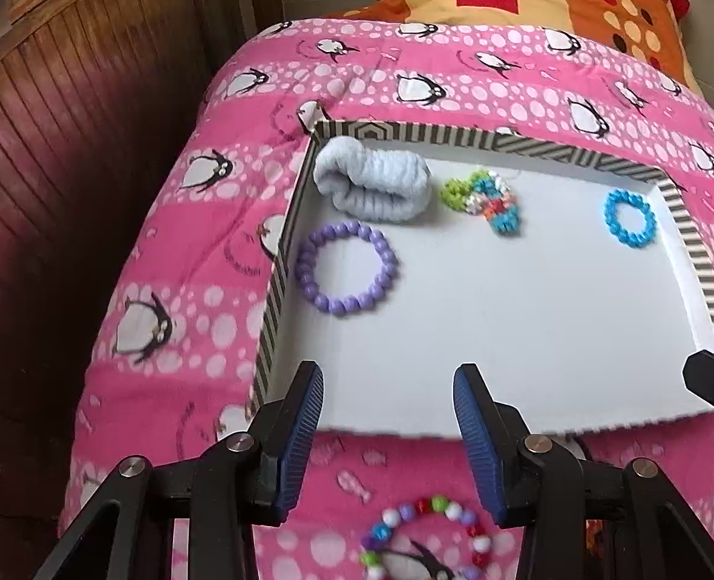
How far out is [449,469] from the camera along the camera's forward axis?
186 millimetres

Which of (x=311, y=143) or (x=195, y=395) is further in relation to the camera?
(x=311, y=143)

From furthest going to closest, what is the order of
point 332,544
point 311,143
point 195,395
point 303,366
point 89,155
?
point 89,155, point 311,143, point 195,395, point 332,544, point 303,366

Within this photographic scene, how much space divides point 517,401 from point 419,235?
131mm

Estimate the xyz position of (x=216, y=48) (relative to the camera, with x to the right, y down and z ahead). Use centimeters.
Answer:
(-25.3, -41.6, 51.9)

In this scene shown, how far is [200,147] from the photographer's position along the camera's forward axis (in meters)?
0.31

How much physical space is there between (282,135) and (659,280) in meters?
0.35

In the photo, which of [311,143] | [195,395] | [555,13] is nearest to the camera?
[195,395]

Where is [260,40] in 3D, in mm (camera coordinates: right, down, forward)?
(-133, -324, 397)

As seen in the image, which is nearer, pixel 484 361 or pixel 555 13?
pixel 484 361

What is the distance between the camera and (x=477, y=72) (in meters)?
0.35

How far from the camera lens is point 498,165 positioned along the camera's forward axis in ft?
0.95

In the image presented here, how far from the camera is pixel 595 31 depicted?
0.36 m

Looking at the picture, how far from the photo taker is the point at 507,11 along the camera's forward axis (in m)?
0.37

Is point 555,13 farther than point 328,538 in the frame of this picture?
Yes

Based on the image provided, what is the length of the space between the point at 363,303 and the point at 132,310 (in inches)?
6.59

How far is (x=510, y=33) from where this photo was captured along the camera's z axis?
366 mm

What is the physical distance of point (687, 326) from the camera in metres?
0.21

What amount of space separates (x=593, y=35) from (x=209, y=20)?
1.960 feet

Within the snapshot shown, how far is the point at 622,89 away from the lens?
341 millimetres

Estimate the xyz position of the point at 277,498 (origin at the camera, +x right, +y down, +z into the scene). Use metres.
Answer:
(-0.017, 0.043, 0.067)

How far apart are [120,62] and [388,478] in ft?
1.66

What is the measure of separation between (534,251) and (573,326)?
6.3 cm
